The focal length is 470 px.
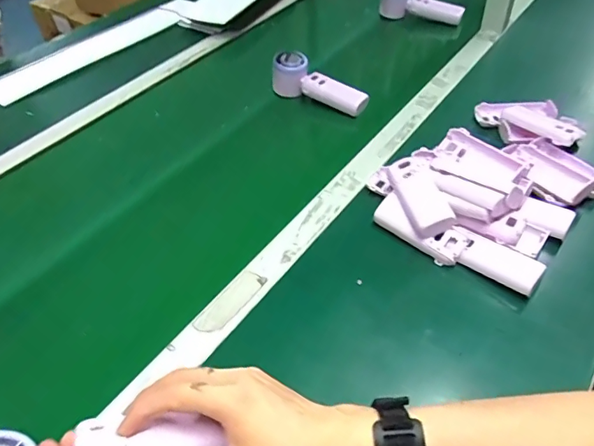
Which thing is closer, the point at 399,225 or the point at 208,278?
the point at 399,225

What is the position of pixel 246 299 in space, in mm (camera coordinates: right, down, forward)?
(-53, 82, 500)

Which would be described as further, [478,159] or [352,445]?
[478,159]

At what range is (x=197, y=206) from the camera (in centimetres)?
81.5

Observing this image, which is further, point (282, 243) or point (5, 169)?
point (5, 169)

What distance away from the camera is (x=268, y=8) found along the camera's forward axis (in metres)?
1.099

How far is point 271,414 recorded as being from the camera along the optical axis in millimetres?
321

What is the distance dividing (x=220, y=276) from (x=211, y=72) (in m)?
0.359

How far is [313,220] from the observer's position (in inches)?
22.33

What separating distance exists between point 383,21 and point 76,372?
91.8cm

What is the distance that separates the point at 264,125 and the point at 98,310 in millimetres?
455

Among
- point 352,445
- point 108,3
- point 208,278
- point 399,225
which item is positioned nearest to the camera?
point 352,445

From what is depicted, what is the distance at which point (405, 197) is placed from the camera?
0.531 metres

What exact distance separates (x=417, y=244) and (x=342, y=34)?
29.79 inches

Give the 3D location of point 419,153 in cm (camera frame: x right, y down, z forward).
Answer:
(15.8, -9.0, 60.8)

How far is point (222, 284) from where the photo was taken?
2.850 feet

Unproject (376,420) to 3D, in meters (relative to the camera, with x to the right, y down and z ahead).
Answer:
(0.057, 0.143, 0.338)

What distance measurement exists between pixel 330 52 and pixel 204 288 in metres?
0.679

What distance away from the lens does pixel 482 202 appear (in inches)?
19.78

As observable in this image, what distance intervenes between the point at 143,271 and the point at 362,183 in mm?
467

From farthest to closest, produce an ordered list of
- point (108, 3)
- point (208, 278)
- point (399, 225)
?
point (108, 3) → point (208, 278) → point (399, 225)

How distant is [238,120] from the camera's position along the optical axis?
750 millimetres

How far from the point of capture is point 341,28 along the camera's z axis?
1.098 m
